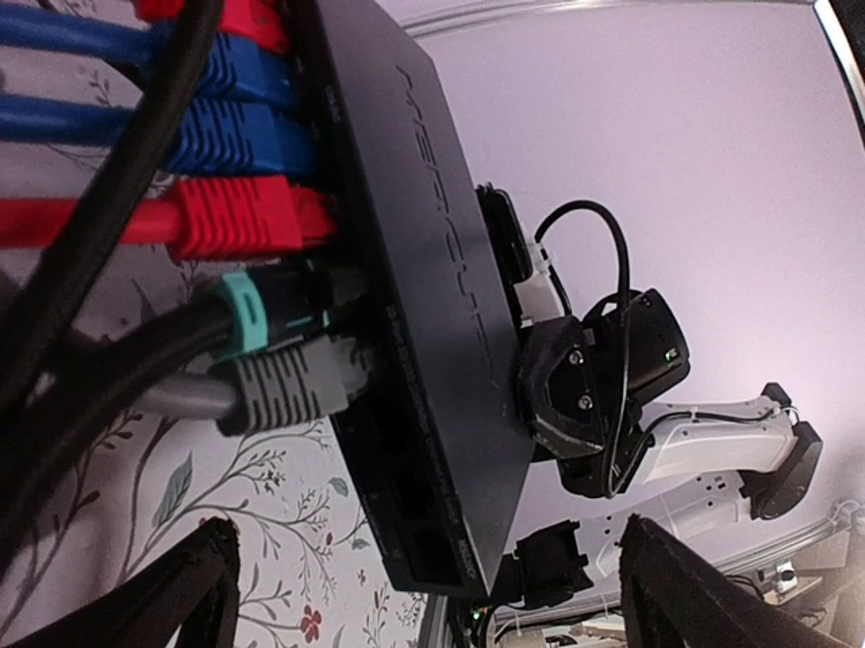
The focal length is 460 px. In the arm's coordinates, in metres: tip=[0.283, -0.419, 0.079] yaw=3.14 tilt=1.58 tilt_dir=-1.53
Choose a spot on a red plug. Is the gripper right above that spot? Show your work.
Red plug: at (208, 219)
Spot straight below the gripper: (429, 550)
Gap right in the image ≈ -0.079 m
Gap up in the image ≈ -0.006 m (as if seen from straight overhead; perspective puts the point's pixel above the landing spot)
Image right, in the arm's axes = (cos(yaw), sin(yaw)) = (cos(3.14), sin(3.14)) = (-1.000, 0.002)
Image up, in the arm's axes = (-sin(yaw), cos(yaw)) = (-0.002, -1.000)
Move = gap right * image right + gap up * image up = -0.079 * (-1.000, 0.002) + (-0.006) * (-0.002, -1.000) = (0.079, 0.006) m
Target = tip + move = (0.283, -0.419) + (0.079, 0.006) = (0.362, -0.413) m
Distance to move = sqrt(0.079^2 + 0.006^2) = 0.079 m
Lined up (within 0.02 m)? 0.079 >= 0.02, so no
